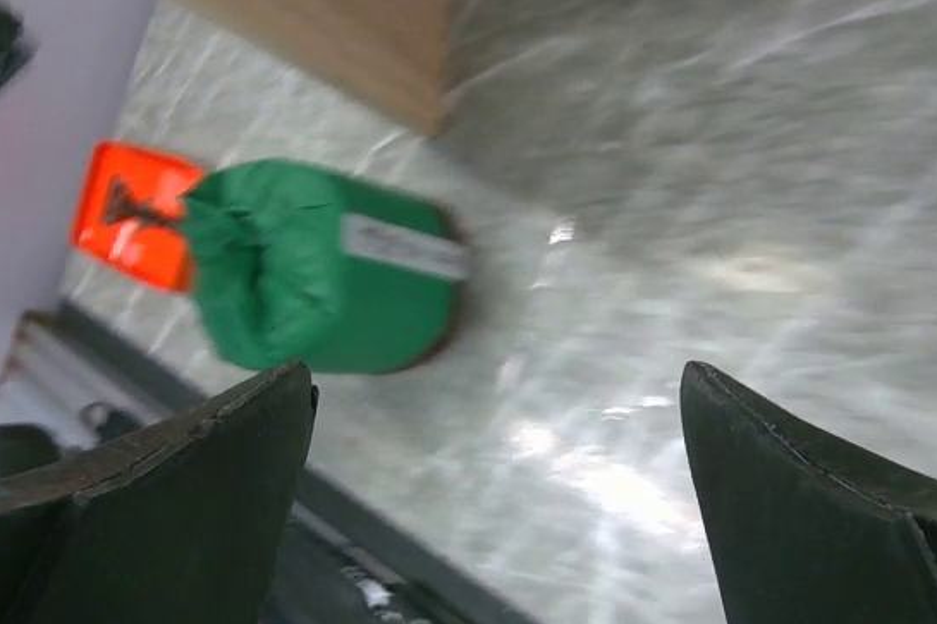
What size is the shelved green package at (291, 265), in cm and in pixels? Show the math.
True size ≈ 14.6 cm
Endpoints: (193, 261), (464, 273)
Size in the image = √((464 - 193)² + (273 - 261)²) = 271 px
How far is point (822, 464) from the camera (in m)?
0.088
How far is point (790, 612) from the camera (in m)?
0.090
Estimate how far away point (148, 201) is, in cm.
57.1
